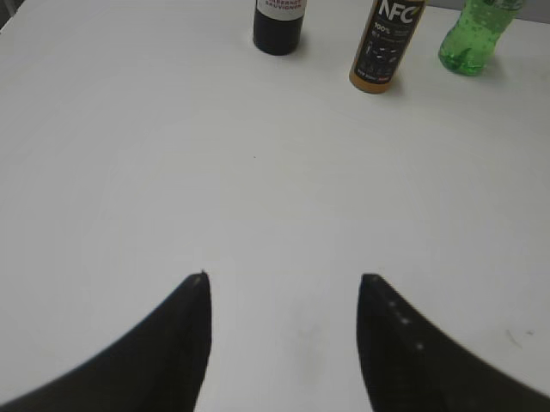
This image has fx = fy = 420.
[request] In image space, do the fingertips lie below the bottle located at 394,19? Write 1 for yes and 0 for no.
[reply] 1
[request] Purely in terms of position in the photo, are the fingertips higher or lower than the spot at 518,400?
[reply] higher
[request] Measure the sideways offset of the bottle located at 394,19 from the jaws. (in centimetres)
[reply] right 11.5
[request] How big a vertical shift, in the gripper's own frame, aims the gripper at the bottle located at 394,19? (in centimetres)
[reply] up 8.8
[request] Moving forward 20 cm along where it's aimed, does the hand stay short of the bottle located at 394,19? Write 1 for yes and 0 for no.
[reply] 1
